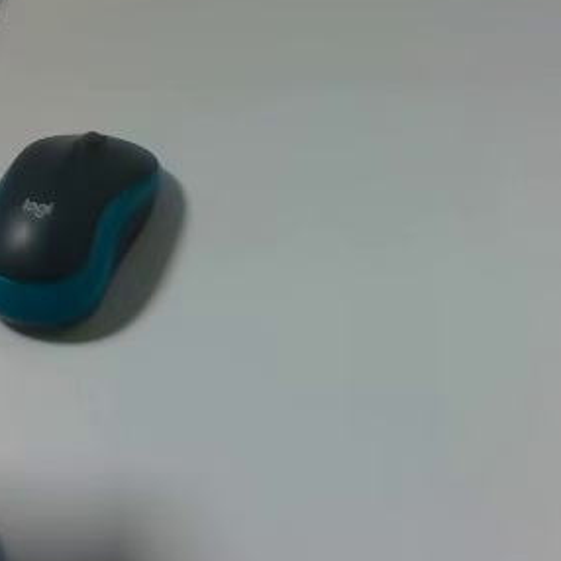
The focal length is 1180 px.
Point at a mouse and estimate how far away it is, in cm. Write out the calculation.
Location: (69, 206)
Endpoints: (6, 319), (109, 136)
Apparent span = sqrt((109 - 6)**2 + (319 - 136)**2) = 210 px
True span ~ 8.3 cm
Depth = focal length * true span / apparent span = 1180 * 8.3 / 210 = 46.6 cm
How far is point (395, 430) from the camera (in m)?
0.411
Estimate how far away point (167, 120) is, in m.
0.505
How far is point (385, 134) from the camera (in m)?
0.493
